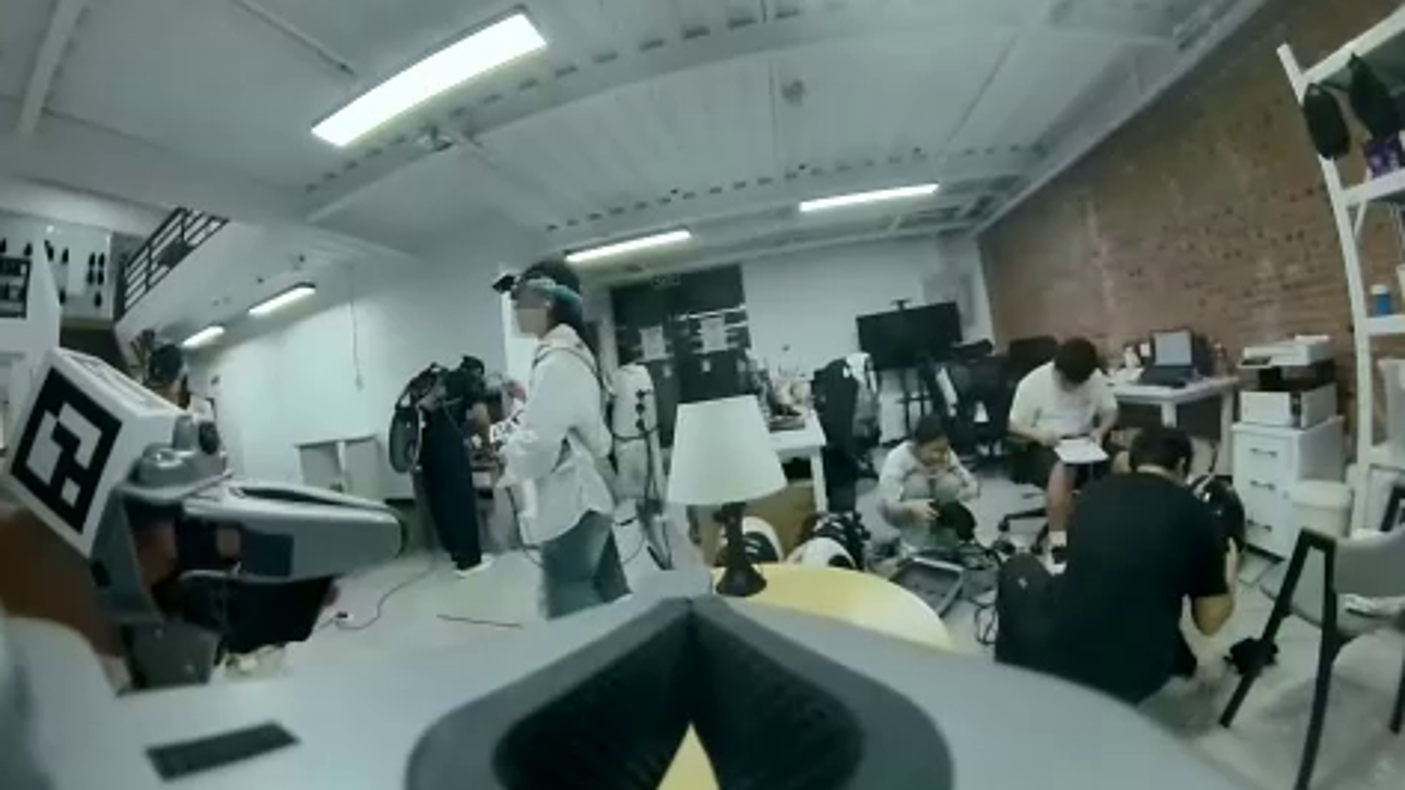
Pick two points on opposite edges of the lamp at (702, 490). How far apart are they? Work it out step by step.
Physical span ≈ 15.6 cm
Edge pixels: (670, 486), (758, 498)
Span in pixels = √((758 − 670)² + (498 − 486)²) = 89 px
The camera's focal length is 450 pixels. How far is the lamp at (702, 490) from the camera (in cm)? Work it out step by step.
Distance = focal length × physical span / span in pixels = 450 × 15.6 / 89 = 78.9 cm
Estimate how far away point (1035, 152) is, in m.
3.52
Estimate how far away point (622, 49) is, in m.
2.11
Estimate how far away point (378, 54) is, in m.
1.71
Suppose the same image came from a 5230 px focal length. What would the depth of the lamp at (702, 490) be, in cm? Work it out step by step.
Distance = focal length × physical span / span in pixels = 5230 × 15.6 / 89 = 916.7 cm
